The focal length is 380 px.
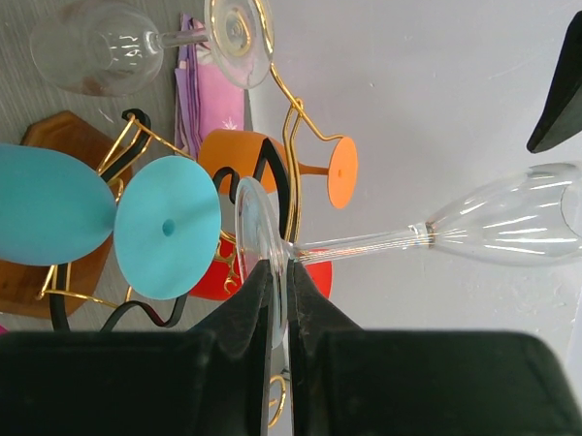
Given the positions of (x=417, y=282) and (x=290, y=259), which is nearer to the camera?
(x=290, y=259)

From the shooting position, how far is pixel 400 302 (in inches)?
31.23

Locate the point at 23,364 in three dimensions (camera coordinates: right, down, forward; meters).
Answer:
(-0.023, 0.013, 0.032)

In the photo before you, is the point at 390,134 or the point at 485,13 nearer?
the point at 485,13

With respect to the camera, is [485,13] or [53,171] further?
[485,13]

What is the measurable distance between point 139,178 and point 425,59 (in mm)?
568

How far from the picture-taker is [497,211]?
176 millimetres

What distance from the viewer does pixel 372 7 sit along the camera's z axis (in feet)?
2.002

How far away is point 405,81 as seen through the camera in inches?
24.91

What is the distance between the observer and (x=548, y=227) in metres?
0.179

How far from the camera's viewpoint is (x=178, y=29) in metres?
0.556

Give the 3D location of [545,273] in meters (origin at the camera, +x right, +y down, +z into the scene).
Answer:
(0.433, 0.095, 0.648)

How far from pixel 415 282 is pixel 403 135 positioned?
29.4 cm

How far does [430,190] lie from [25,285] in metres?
0.612

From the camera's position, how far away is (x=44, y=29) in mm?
283

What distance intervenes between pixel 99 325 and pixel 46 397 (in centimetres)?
50.7

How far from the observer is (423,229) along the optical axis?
6.98 inches

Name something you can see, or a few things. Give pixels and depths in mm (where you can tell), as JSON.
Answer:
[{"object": "bowl", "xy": [513, 227], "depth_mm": 176}, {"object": "stem", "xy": [369, 242], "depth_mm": 171}, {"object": "gold rail", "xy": [290, 137]}]
